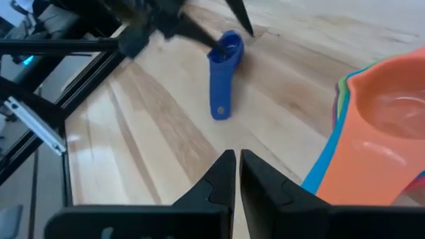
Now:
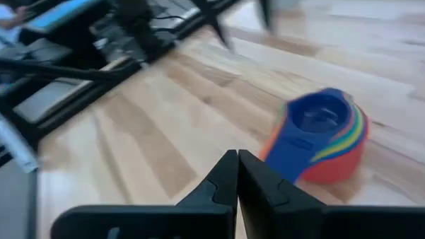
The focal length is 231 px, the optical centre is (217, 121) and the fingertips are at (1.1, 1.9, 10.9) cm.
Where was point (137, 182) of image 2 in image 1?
[158, 166]
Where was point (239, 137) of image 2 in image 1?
[275, 114]
